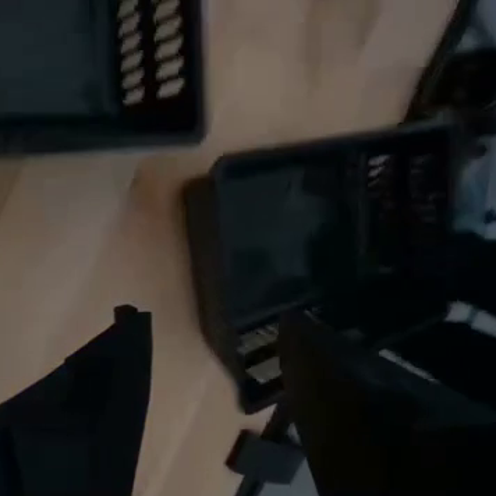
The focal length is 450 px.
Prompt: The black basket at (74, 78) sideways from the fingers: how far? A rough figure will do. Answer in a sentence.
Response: The off-center distance of the black basket at (74, 78) from the gripper centerline is 2 in left.

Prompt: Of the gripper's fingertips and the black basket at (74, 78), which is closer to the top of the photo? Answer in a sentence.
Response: The black basket at (74, 78) is closer to the top edge than the gripper's fingertips.

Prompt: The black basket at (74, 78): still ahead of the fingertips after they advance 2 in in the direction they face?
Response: yep

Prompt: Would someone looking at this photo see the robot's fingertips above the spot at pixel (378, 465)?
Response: Yep.

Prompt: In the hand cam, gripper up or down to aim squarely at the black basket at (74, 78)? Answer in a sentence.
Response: To point straight at the black basket at (74, 78), the robot's hand shifts in its camera picture up.

